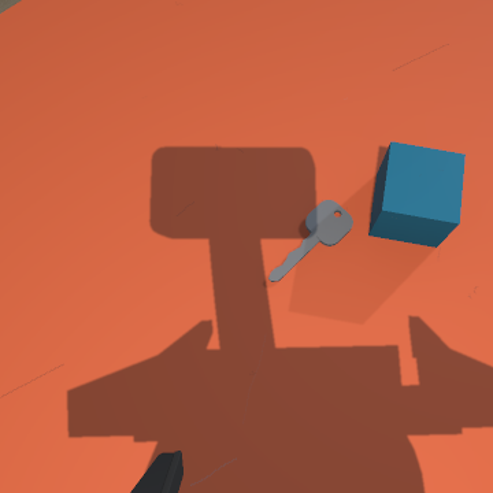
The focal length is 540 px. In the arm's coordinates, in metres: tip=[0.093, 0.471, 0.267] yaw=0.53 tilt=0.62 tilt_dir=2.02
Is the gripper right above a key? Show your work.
Key: pixel (319, 232)
Where the gripper would land if lowered vertically: (313, 433)
Offset right in the picture ~ 0.005 m
Offset up in the picture ~ 0.099 m
Picture right, in the arm's axes = (cos(yaw), sin(yaw)) = (cos(0.53), sin(0.53)) = (0.863, 0.506)
Picture up, in the arm's axes = (-sin(yaw), cos(yaw)) = (-0.506, 0.863)
Move = offset right * picture right + offset up * picture up = 0.005 * (0.863, 0.506) + 0.099 * (-0.506, 0.863) = (-0.046, 0.088) m
New position = tip + move = (0.093, 0.471) + (-0.046, 0.088) = (0.047, 0.559) m
Length of the move = sqrt((-0.046)**2 + 0.088**2) = 0.099 m
Lined up (within 0.02 m)? 0.099 >= 0.02, so no
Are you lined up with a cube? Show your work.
Cube: pixel (418, 195)
Where the gripper would land if lowered vertically: (313, 433)
Offset right in the picture ~ 0.049 m
Offset up in the picture ~ 0.107 m
Picture right, in the arm's axes = (cos(yaw), sin(yaw)) = (cos(0.53), sin(0.53)) = (0.863, 0.506)
Picture up, in the arm's axes = (-sin(yaw), cos(yaw)) = (-0.506, 0.863)
Move = offset right * picture right + offset up * picture up = 0.049 * (0.863, 0.506) + 0.107 * (-0.506, 0.863) = (-0.012, 0.117) m
New position = tip + move = (0.093, 0.471) + (-0.012, 0.117) = (0.081, 0.588) m
Length of the move = sqrt((-0.012)**2 + 0.117**2) = 0.118 m
Lined up (within 0.02 m)? 0.118 >= 0.02, so no
